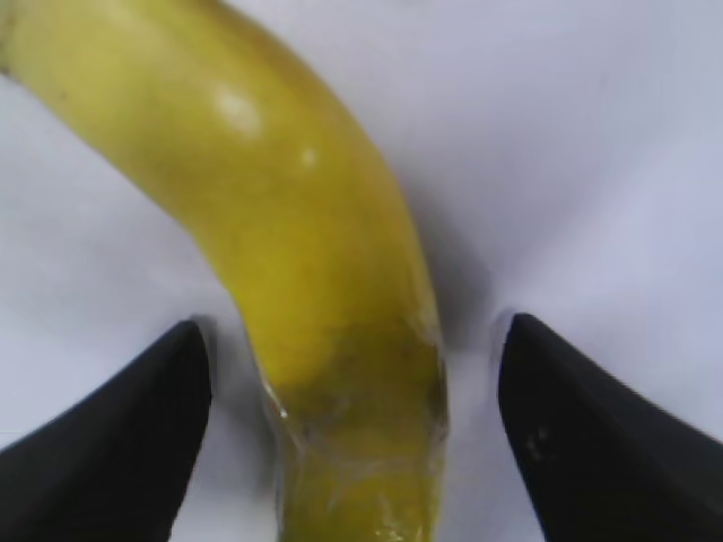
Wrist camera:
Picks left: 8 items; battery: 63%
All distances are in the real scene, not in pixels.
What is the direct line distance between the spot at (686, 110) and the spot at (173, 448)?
Looks like 12.1 centimeters.
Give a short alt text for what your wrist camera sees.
Banana-shaped object between gripper fingers
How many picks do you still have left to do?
8 items
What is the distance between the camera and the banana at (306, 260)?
The depth is 9.4 centimeters.
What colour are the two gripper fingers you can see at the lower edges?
Black or very dark grey
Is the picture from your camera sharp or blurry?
It is blurry, with soft edges and little fine detail.
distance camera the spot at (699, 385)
14.0 centimeters.
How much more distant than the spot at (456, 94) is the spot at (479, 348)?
The gap is 2.1 centimeters.
